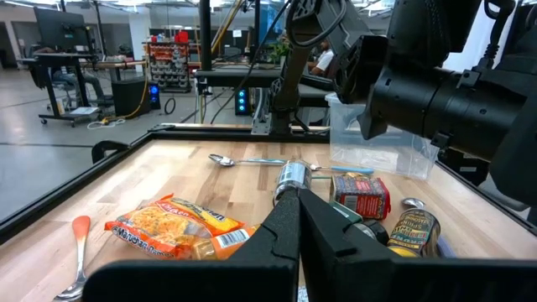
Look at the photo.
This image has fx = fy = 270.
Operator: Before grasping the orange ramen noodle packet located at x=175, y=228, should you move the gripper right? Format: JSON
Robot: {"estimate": false}
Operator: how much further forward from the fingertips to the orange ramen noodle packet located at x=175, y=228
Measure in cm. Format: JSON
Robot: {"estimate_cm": 17.9}
